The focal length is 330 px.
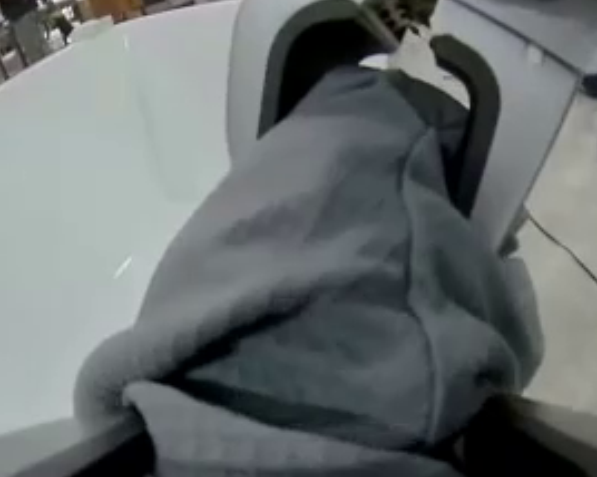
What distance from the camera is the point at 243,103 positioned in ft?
0.40

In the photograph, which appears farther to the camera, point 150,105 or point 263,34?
point 150,105

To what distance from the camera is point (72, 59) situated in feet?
1.92

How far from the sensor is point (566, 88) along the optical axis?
76mm

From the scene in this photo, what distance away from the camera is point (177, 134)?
2.553ft

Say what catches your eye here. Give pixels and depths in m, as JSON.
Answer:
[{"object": "cloth", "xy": [333, 346], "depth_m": 0.068}]

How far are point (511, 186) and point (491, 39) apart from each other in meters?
0.04

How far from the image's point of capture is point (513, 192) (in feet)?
0.30

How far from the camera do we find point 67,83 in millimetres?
582

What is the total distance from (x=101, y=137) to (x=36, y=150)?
0.16m

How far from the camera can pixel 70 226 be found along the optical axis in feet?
1.97

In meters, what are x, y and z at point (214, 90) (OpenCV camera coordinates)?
(-0.188, -0.330, 0.707)

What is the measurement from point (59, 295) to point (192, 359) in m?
0.67

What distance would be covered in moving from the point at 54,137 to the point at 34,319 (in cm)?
34.6

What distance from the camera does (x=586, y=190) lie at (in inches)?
34.74

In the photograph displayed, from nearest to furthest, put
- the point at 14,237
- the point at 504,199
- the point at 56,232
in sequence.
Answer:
the point at 504,199
the point at 14,237
the point at 56,232

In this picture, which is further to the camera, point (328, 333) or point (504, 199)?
point (504, 199)

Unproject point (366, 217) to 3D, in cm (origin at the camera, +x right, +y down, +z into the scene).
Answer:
(1.7, -0.5, 8.0)
